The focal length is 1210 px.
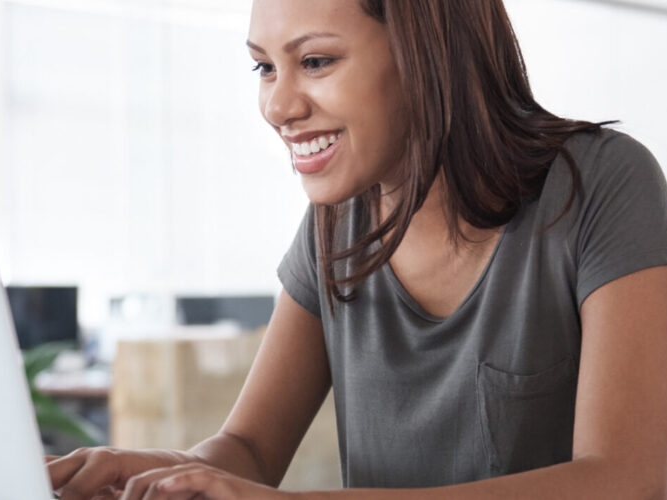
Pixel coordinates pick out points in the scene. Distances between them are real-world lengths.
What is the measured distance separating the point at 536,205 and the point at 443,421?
0.22m

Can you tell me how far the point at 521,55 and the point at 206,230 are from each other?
2730 mm

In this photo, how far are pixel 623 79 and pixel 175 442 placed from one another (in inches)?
96.0

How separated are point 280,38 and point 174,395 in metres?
2.66

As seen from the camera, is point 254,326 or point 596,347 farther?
point 254,326

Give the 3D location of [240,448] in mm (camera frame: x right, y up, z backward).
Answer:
(-89, -190, -1162)

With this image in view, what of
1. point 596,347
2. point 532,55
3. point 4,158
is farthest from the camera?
point 532,55

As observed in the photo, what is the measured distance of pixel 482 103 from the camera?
104 centimetres

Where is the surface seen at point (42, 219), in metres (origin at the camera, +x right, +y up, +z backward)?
(-0.94, 0.10, -3.86)

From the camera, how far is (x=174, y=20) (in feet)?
12.3

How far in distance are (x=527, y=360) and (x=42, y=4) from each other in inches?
122

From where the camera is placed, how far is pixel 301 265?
1283 mm

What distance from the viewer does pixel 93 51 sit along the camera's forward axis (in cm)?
379

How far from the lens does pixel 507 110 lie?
1071mm

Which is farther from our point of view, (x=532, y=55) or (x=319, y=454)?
(x=532, y=55)

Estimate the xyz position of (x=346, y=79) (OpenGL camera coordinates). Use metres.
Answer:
(0.01, 0.15, -1.05)

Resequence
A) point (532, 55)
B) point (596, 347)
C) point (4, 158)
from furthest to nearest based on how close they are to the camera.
point (532, 55), point (4, 158), point (596, 347)

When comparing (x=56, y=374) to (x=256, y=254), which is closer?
(x=256, y=254)

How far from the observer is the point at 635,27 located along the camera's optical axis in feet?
16.4

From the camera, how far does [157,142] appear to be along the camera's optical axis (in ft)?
12.1

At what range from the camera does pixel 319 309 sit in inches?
49.8

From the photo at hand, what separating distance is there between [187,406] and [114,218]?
2.01ft

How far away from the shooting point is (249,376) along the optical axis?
1264mm
